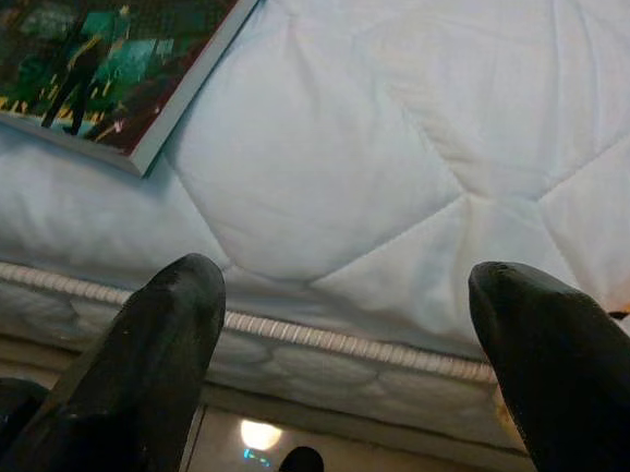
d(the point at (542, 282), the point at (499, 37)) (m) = 0.178
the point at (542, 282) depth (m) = 0.080
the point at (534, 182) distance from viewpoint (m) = 0.194
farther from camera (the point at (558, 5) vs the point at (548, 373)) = point at (558, 5)
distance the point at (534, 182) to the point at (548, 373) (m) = 0.144
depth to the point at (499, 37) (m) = 0.215
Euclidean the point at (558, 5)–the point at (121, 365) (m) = 0.256
